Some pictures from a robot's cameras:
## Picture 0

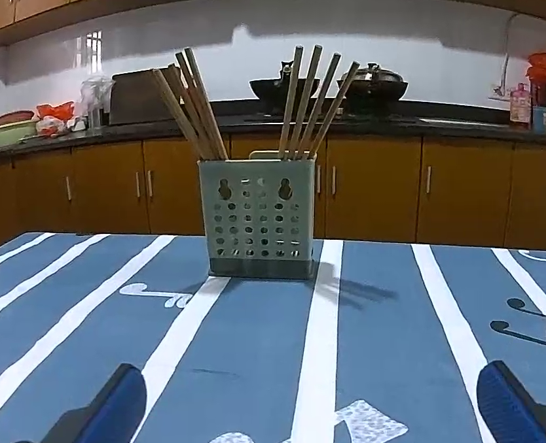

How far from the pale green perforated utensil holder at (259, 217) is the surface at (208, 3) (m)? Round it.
2.0
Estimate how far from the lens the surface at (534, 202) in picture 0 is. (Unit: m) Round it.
1.5
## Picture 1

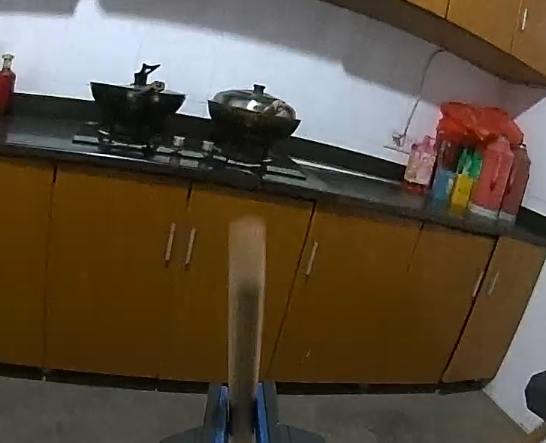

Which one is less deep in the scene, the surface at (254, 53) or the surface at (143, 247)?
surface at (143, 247)
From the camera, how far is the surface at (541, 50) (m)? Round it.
1.7
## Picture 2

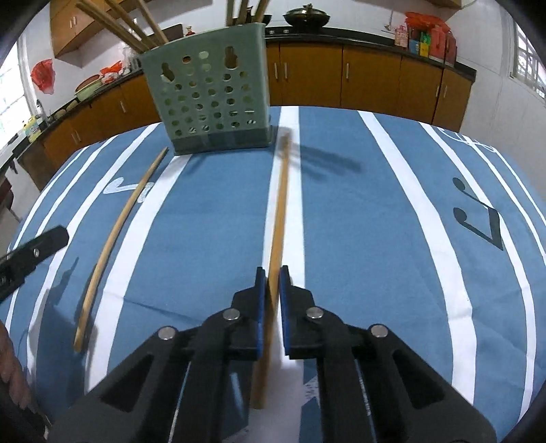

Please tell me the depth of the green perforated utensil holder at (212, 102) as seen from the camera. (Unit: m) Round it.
0.2
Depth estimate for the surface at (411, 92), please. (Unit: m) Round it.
1.0
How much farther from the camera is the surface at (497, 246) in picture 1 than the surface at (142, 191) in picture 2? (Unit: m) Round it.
1.5
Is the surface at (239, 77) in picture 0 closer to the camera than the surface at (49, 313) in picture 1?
nope
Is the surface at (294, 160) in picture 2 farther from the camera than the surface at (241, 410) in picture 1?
yep
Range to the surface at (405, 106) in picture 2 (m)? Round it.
1.1
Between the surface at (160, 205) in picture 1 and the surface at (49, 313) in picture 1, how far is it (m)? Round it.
0.5
